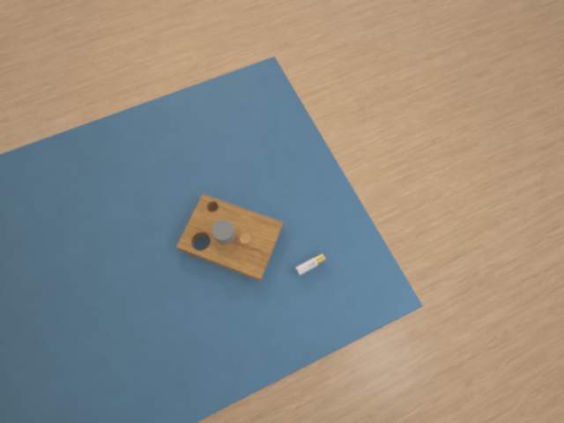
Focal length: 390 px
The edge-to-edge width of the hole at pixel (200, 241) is 1.6in.
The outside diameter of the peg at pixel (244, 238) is 0.9in.
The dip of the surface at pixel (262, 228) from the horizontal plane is 0 degrees.
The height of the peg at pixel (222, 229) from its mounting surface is 1.3in.
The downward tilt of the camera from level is 68 degrees.
